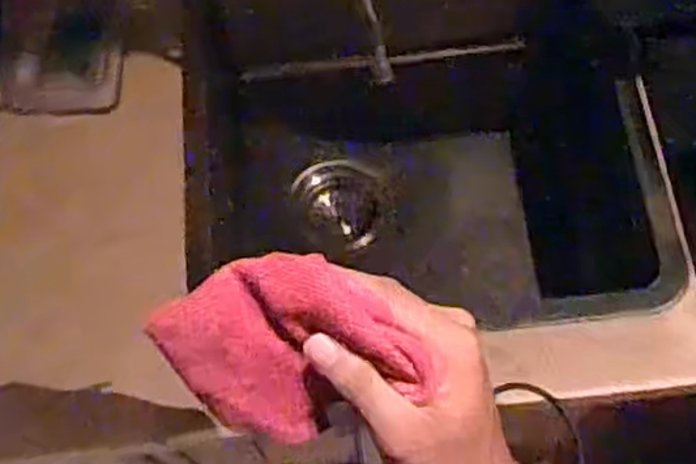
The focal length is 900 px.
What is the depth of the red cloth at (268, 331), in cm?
44.3
